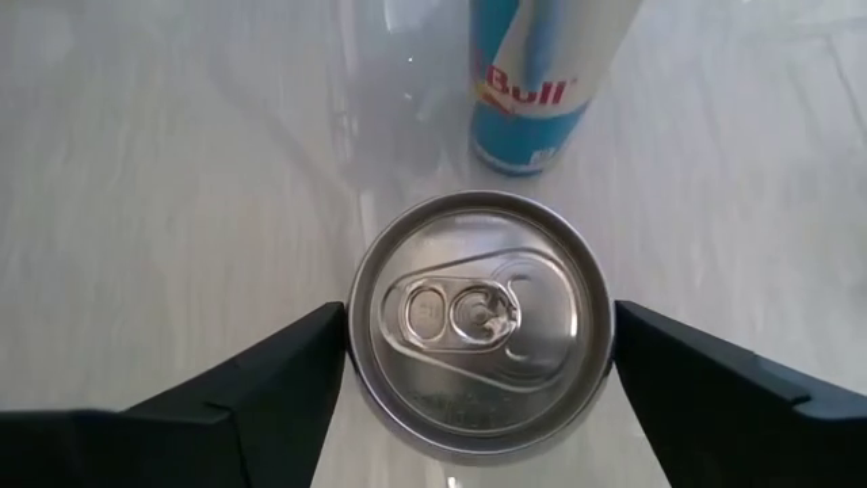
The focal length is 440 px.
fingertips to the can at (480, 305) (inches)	0.6
